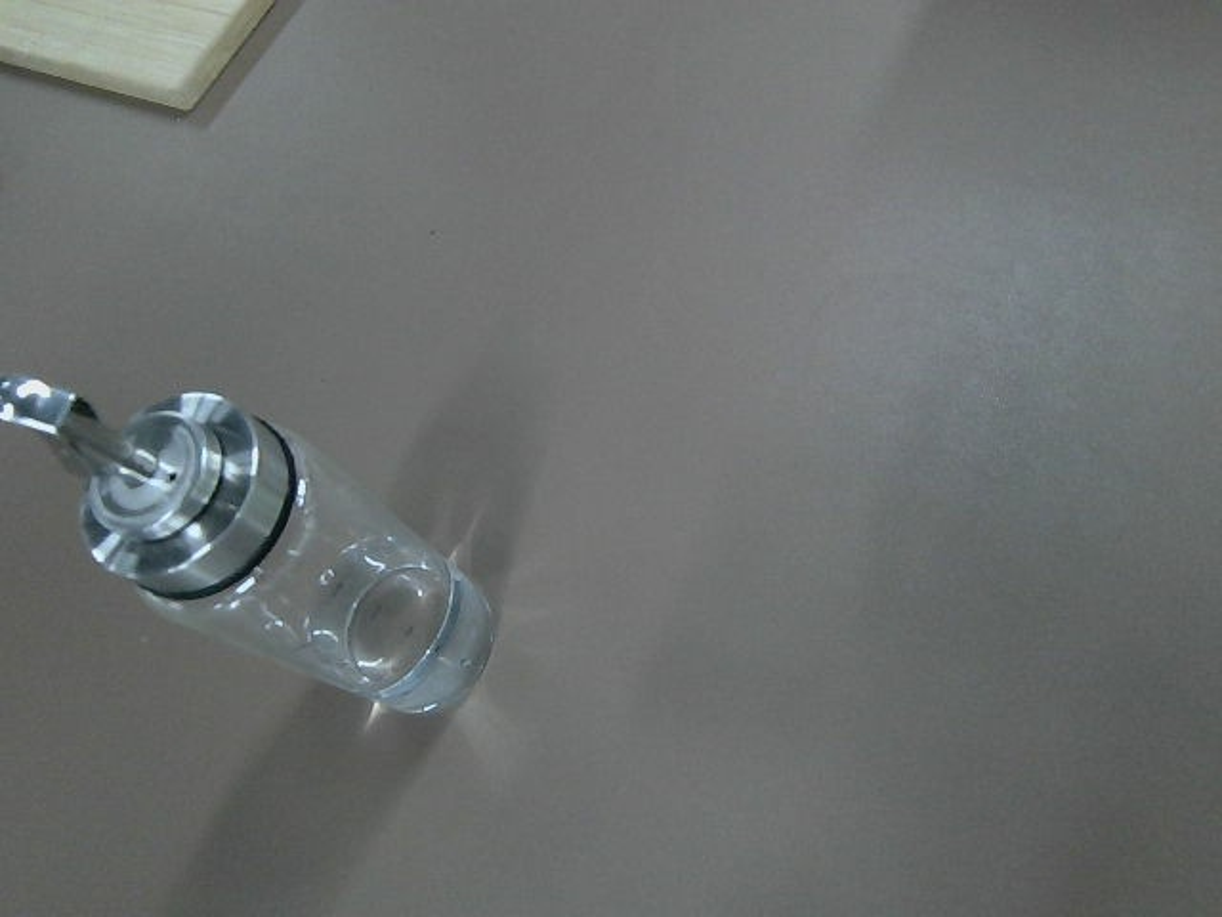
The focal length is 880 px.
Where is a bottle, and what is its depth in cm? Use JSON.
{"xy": [235, 526], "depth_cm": 21.9}
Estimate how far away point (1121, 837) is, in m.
0.292
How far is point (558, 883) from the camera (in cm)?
32.2
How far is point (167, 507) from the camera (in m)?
0.213
